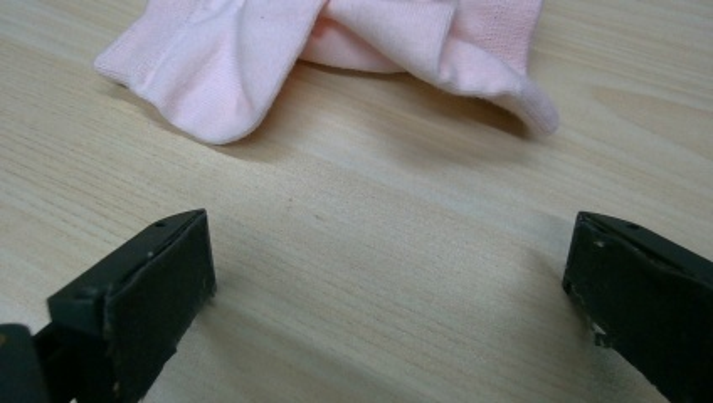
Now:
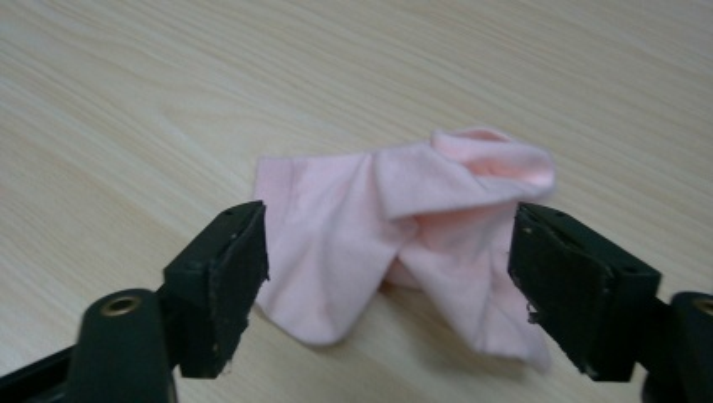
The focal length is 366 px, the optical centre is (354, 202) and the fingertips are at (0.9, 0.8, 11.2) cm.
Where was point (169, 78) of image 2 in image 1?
out of view
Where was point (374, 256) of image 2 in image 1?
[296, 10]
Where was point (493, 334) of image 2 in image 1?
[466, 70]
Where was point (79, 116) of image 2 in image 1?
out of view
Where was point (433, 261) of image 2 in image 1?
[379, 3]
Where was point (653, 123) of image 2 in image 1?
out of view
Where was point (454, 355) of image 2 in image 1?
[428, 142]
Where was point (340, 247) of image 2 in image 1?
[253, 14]
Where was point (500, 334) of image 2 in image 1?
[476, 69]
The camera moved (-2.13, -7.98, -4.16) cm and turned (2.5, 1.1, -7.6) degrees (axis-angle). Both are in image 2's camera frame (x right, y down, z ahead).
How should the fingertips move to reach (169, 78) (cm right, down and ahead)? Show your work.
In image 1: out of view, so can't triangulate
Estimated depth ≈ 22.5 cm
Right of the camera = (x - centre x) × depth / focal length = (169 - 354) × 22.5 / 366 = -11.4 cm
Down from the camera = (y - centre y) × depth / focal length = (78 - 202) × 22.5 / 366 = -7.6 cm
From the fingertips = (right, down, depth) - fingertips = (-11.4, -7.6, 22.5) - (0.9, 0.8, 11.2) = (-12.3, -8.4, 11.3) cm
If I closed now, would that point be between the fingertips? no
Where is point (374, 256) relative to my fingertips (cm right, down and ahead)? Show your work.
In image 1: (296, 10)
Lens distortion: small
With the camera's turn undone = (296, 10) rotated by (-2.5, -1.1, 7.6) degrees = (315, 23)
Parallax in y = 23 - 256 = -233 px
Pixels from centre = 23 - 202 = -179 px
Depth = (focal length × move down - pixels from centre × move ahead) / parallax = (366 × (-7.98) - (-179) × (-4.16)) / (-233) = (-2920.68 - 744.64) / (-233) = -3665.32 / (-233) = 15.7 cm
Right of the camera = (x - centre x) × depth / focal length = (374 - 354) × 15.7 / 366 = 0.9 cm
Down from the camera = (y - centre y) × depth / focal length = (256 - 202) × 15.7 / 366 = 2.3 cm
From the fingertips = (right, down, depth) - fingertips = (0.9, 2.3, 15.7) - (0.9, 0.8, 11.2) = (0.0, 1.5, 4.5) cm
If I closed now, would that point be between the fingertips? no
